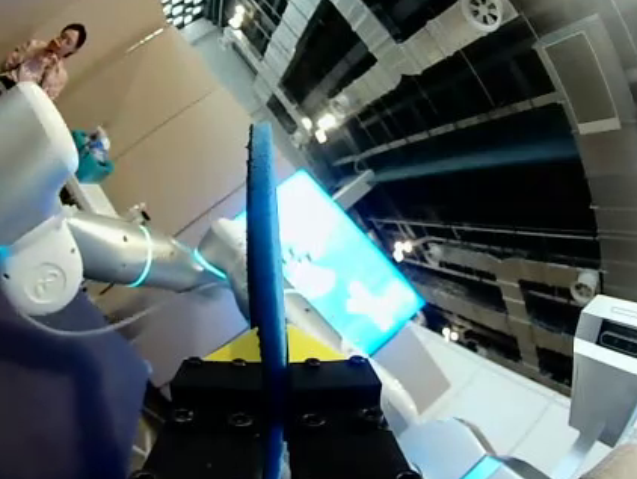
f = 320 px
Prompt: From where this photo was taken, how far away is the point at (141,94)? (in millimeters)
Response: 2032 mm.

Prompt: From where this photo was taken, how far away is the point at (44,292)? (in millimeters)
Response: 189 mm.

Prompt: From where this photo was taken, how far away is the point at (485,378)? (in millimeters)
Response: 2337 mm.

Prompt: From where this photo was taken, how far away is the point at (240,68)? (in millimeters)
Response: 7408 mm.

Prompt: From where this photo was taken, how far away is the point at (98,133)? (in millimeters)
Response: 1498 mm.

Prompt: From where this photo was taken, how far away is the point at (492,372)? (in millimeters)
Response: 2337 mm.

